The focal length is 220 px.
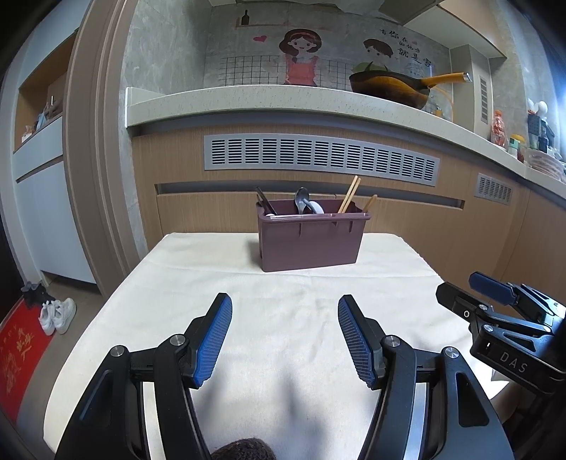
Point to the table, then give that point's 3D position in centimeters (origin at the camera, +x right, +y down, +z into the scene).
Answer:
(290, 311), at (1.0, 10.1, 28.9)

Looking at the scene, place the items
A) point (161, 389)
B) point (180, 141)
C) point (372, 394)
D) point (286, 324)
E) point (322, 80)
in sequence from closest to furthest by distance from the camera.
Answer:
point (161, 389), point (372, 394), point (286, 324), point (180, 141), point (322, 80)

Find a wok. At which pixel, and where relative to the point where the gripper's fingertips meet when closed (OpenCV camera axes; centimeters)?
(389,88), offset (34.3, -51.9, 38.7)

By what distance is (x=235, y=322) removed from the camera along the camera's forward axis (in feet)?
0.87

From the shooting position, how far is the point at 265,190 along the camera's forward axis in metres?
0.49

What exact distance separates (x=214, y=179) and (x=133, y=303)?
1.036 ft

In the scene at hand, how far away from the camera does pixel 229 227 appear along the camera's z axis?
51.7 cm

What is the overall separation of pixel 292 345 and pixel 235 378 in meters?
0.08

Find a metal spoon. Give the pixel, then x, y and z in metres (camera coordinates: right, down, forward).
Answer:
[301, 198], at (0.033, -0.073, 0.390)

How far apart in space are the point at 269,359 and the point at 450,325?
0.895 ft

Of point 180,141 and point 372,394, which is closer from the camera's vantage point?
point 372,394

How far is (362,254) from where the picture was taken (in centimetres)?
43.5

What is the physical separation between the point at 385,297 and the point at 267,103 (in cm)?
41.7

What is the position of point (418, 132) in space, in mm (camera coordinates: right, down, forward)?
(334, -263, 416)

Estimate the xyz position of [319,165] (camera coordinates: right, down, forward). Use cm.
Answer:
(7.9, -16.2, 45.9)

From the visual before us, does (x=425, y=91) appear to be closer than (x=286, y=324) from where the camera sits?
No

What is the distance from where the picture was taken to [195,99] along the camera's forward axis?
1.177 feet

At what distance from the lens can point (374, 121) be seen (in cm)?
40.1

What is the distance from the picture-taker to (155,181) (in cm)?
45.6

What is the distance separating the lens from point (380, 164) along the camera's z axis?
17.96 inches
